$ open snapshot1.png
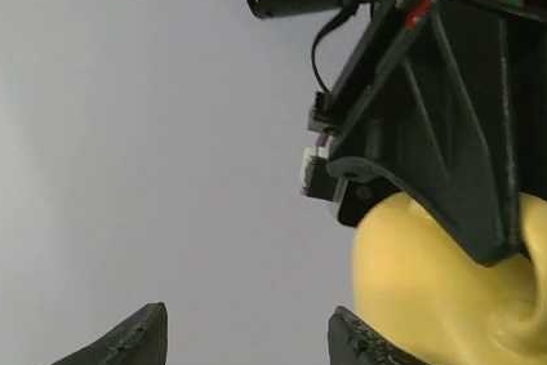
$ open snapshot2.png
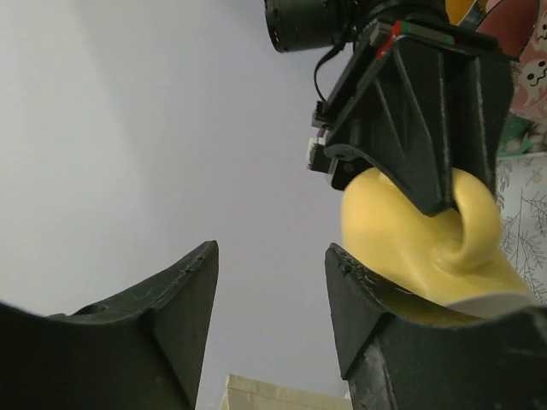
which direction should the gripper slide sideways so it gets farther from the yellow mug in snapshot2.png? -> left
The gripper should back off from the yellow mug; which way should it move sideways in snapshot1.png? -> left
